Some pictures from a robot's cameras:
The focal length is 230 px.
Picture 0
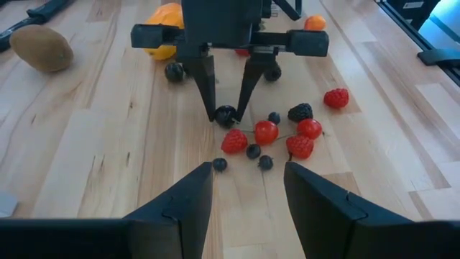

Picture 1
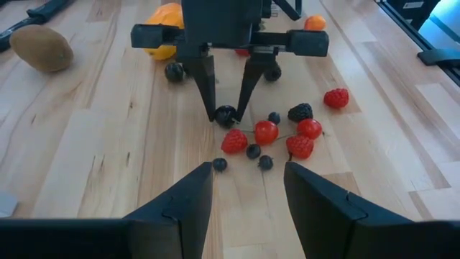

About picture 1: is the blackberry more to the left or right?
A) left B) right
B) right

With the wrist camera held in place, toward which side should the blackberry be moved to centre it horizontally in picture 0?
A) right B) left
B) left

